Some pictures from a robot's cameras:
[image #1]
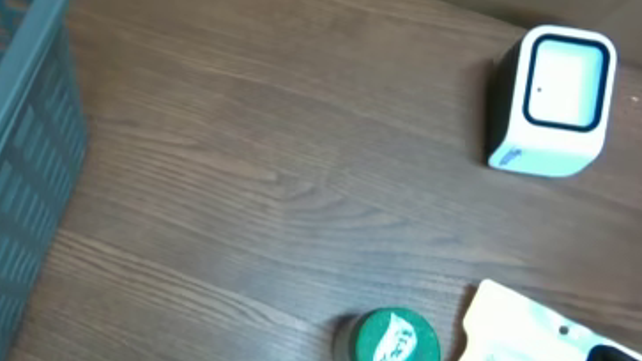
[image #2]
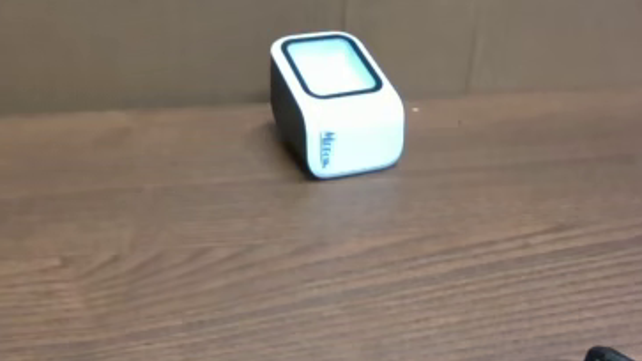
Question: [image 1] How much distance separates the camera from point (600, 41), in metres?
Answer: 0.558

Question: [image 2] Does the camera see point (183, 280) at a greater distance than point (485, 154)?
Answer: no

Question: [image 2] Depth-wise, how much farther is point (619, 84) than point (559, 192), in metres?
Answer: 0.218

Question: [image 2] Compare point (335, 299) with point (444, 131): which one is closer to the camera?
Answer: point (335, 299)

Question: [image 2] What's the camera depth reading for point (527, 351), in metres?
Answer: 0.332

